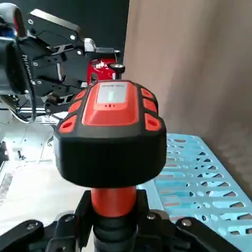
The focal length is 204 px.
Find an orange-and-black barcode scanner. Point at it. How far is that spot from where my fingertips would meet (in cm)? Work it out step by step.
Where the fingertips would meet: at (116, 198), depth ≈ 15.6 cm
Orange-and-black barcode scanner: at (111, 132), depth ≈ 11.1 cm
Forward = object depth − fingertip depth = 11.1 − 15.6 = -4.5 cm
Right of the fingertips ≈ -0.1 cm
Down from the fingertips ≈ -5.2 cm
Total distance = √(forward² + right² + down²) = √((-4.5)² + (-0.1)² + (-5.2)²) = 6.9 cm
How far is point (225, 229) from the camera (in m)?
0.258
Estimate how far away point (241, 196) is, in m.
0.305
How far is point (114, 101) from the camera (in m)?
0.132
